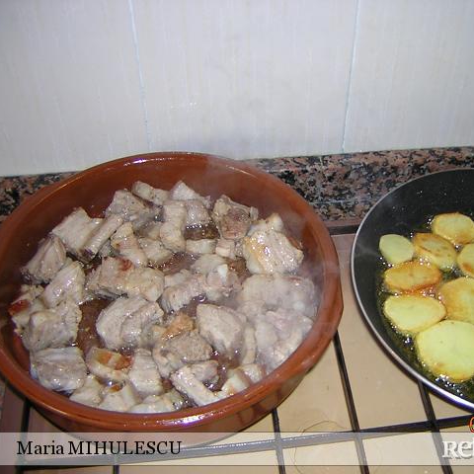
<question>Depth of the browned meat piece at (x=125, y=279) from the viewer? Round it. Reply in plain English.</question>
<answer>The depth is 73 centimetres.</answer>
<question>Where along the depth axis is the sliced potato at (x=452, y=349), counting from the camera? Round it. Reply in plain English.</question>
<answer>Around 73 centimetres.</answer>
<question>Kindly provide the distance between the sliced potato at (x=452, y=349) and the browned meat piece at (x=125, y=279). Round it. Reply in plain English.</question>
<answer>Somewhere around 29 centimetres.</answer>
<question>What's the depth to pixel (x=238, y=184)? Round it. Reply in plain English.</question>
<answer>It's 78 centimetres away.</answer>
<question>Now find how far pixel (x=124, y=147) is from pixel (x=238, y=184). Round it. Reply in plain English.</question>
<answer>Roughly 11 centimetres in a straight line.</answer>
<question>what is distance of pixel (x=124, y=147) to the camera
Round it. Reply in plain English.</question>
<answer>79 centimetres.</answer>
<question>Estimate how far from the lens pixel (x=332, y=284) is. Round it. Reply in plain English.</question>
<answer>The depth is 70 centimetres.</answer>
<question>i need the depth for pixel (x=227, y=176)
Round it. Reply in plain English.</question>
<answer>Roughly 78 centimetres from the viewpoint.</answer>
